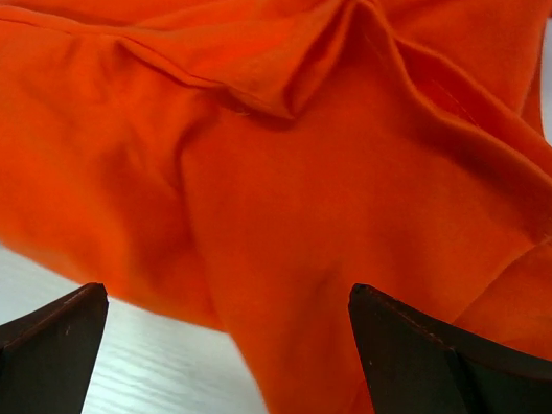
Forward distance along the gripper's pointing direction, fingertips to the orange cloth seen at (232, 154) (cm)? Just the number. 6.3
